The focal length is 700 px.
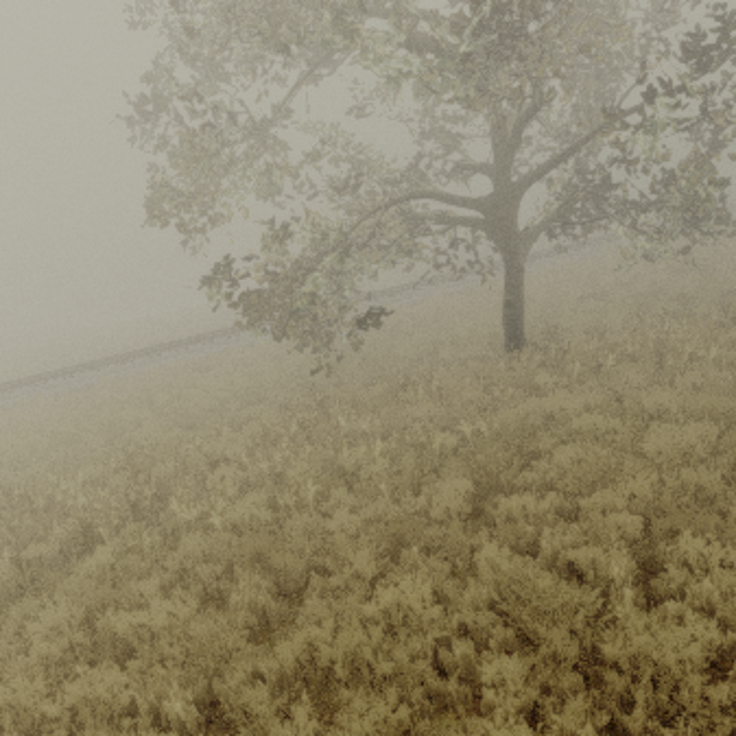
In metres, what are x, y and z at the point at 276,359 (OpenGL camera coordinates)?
(-3.03, 0.20, -21.99)

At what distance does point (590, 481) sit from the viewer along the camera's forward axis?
8405 millimetres

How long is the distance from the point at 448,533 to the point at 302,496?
2183mm

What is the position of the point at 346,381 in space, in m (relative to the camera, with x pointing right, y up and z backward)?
(-0.62, -0.37, -16.60)

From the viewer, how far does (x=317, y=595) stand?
282 inches

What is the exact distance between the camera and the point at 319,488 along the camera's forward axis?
9.18 meters

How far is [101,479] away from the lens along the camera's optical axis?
12174 millimetres

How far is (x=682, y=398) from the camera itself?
36.6 ft

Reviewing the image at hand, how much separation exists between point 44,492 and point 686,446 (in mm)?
9626

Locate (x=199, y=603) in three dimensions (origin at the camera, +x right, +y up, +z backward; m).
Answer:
(-1.90, -2.65, -7.44)

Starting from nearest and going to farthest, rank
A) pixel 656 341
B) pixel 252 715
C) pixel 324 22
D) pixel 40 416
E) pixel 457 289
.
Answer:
pixel 252 715
pixel 324 22
pixel 656 341
pixel 40 416
pixel 457 289

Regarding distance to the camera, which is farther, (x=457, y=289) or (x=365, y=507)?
(x=457, y=289)

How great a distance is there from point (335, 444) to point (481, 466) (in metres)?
2.34

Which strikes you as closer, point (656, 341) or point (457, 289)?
point (656, 341)

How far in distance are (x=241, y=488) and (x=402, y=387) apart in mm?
4035

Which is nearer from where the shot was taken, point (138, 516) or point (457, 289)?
point (138, 516)

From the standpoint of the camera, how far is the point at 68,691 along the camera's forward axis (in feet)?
17.5

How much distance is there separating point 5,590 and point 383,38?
1056cm

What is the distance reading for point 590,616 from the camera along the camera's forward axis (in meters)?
6.19

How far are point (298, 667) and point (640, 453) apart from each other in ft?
18.4

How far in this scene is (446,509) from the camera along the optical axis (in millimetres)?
8674

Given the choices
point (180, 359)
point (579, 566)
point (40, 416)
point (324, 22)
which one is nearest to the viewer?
point (579, 566)

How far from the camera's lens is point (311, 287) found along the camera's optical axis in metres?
13.0
